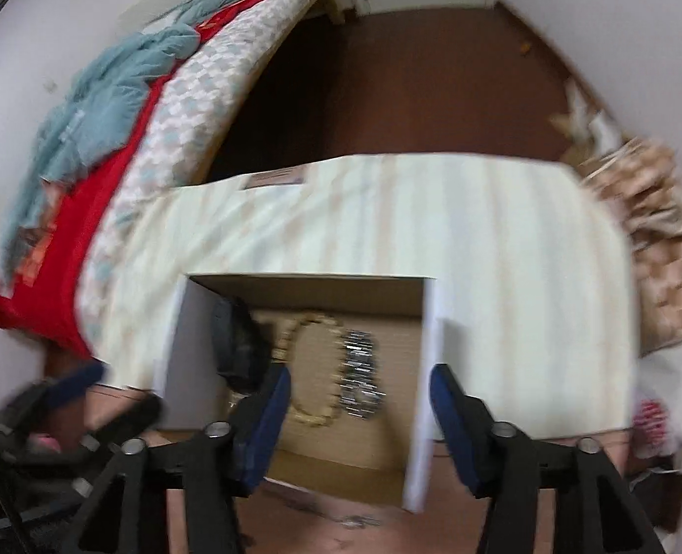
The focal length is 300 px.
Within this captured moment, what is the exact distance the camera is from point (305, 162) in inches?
38.67

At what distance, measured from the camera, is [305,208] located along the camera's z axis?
0.922 feet

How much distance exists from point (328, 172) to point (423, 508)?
0.304 meters

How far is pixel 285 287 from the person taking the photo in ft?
0.649

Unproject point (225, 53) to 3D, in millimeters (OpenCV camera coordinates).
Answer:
(-300, -567, 575)

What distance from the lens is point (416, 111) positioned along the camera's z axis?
0.936m

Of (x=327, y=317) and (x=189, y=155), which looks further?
(x=189, y=155)

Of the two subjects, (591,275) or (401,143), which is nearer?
(591,275)

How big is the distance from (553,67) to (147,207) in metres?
1.552

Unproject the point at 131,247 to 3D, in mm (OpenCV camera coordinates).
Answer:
(-303, -46, 362)

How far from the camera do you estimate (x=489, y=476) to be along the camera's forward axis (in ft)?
0.191

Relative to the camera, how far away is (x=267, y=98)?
4.091 ft

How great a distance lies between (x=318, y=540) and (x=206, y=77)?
79.8cm

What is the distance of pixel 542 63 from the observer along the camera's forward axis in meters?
0.885

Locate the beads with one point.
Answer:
(312, 366)

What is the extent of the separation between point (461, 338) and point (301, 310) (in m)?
0.125

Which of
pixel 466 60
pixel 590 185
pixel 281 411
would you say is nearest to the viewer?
pixel 281 411

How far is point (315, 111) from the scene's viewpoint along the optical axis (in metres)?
1.091
